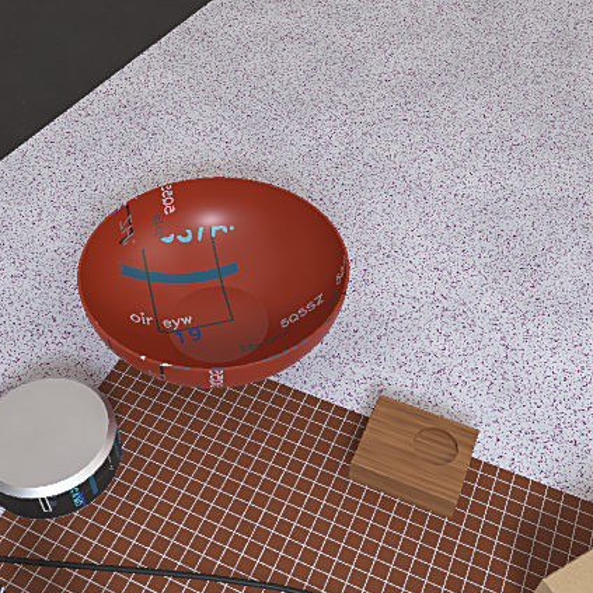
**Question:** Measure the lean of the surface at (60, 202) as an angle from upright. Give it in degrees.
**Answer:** 90 degrees

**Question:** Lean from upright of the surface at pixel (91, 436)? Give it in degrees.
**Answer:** 90 degrees

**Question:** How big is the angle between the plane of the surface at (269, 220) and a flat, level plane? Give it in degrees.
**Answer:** 58 degrees

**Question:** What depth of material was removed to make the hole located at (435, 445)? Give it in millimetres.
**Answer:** 4 mm

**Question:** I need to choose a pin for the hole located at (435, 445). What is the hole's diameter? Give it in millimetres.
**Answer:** 27 mm

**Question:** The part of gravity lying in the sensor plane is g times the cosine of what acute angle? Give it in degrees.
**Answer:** 48 degrees

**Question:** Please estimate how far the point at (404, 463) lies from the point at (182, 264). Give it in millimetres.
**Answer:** 229 mm

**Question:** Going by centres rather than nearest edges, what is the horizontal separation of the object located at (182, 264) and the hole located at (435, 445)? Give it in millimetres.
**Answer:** 180 mm

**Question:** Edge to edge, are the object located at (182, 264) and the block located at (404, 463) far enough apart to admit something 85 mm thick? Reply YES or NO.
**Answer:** NO

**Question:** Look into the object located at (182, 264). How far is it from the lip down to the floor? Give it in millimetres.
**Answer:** 63 mm

